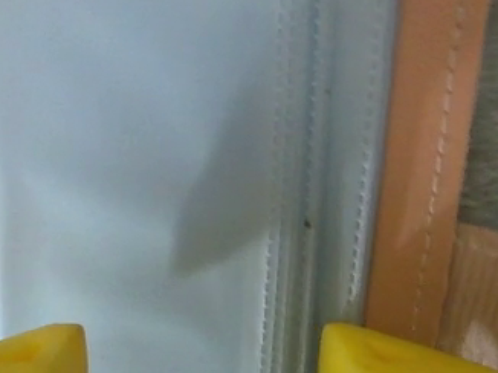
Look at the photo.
<question>Relative to my fingertips, how far to the side is the card holder located at column 170, row 112? Tell me briefly.</question>
<answer>Close to 5 mm to the left.</answer>
<question>Question for the scene: gripper goes 40 mm ahead in its facing direction — is the card holder located at column 170, row 112 still beyond it? (yes/no)</question>
<answer>No</answer>
<question>My hand camera: how far up or down to the card holder located at column 170, row 112 from my aim? Answer in a sentence.</question>
<answer>Move 33 mm up.</answer>
